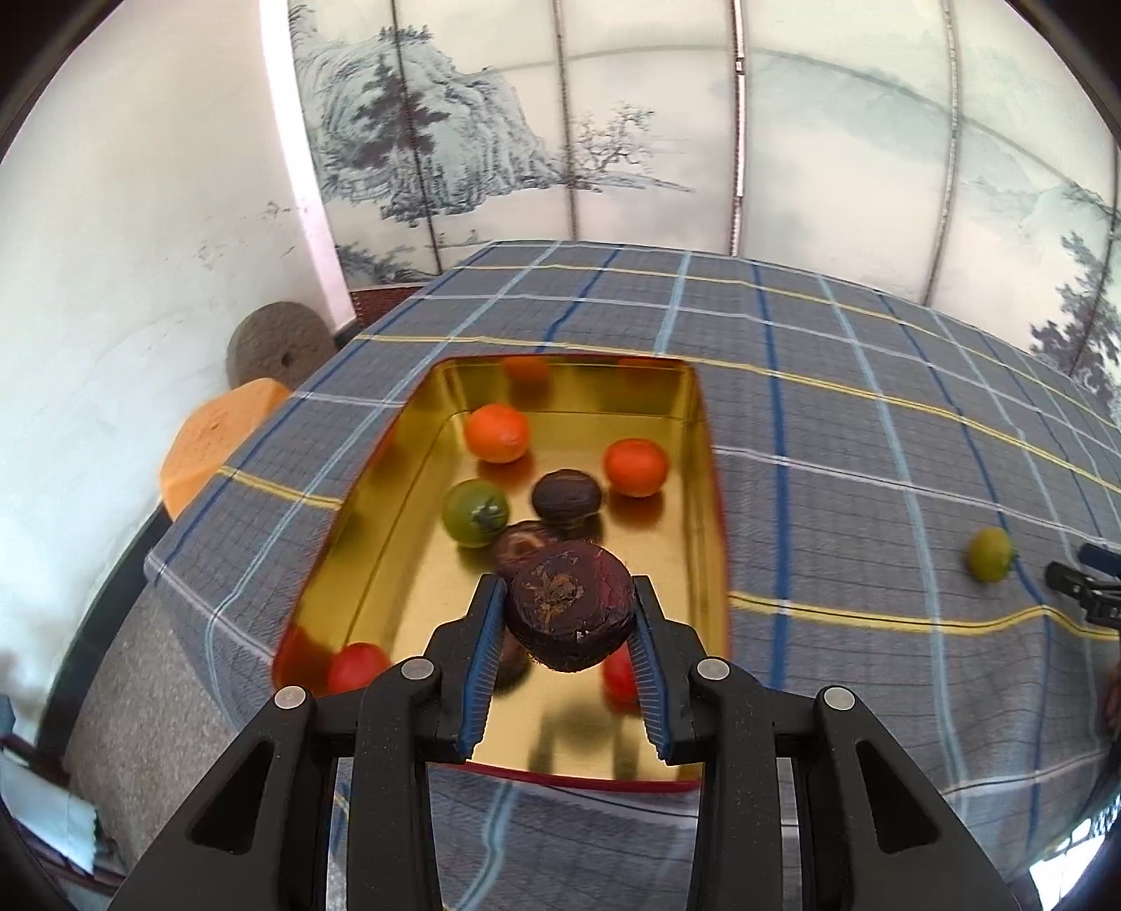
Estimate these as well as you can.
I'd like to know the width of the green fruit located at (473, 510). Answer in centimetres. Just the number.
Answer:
3.5
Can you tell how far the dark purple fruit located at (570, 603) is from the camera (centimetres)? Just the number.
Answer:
10.5
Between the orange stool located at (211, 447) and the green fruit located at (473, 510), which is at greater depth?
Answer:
orange stool
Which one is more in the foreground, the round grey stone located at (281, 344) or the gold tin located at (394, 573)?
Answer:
gold tin
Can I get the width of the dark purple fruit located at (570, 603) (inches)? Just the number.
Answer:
1.4
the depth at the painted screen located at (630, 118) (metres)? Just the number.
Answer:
0.755
